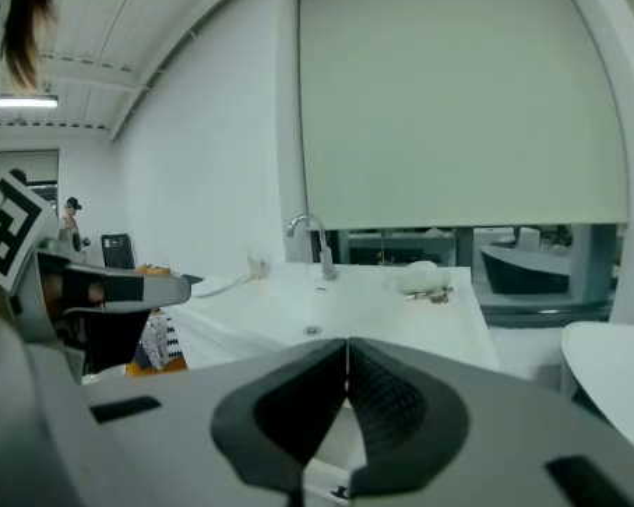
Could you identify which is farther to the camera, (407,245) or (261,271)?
(407,245)

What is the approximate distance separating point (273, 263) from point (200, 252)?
0.734 meters

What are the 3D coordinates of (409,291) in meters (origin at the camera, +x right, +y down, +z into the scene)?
(0.270, 0.116, 0.582)

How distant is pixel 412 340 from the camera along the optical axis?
0.388 meters

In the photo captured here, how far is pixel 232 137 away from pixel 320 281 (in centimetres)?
91.9

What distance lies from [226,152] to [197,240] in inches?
26.49

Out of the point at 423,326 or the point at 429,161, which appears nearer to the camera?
the point at 423,326

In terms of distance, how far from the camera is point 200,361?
727mm

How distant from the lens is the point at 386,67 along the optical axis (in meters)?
0.705

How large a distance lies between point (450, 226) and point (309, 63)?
44.13 inches

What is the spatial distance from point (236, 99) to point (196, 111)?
490 millimetres

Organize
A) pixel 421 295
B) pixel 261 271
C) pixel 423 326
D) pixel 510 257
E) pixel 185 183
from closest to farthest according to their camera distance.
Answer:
pixel 423 326 → pixel 421 295 → pixel 261 271 → pixel 510 257 → pixel 185 183

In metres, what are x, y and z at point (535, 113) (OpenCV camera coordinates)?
(0.823, -0.524, 0.439)

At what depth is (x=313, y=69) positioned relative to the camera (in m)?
0.890

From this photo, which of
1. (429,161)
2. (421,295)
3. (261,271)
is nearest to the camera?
(421,295)

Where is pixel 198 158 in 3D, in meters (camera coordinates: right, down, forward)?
(-0.809, -0.611, 1.269)

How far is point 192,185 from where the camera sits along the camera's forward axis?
136.1 cm

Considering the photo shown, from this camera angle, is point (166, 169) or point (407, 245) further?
point (166, 169)

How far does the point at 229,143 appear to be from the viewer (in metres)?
1.072

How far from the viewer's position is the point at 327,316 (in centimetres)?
62.1

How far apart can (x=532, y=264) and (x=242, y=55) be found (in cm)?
225.0

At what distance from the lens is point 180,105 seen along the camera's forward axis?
1.345 meters

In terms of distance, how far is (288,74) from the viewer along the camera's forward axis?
2.938 ft
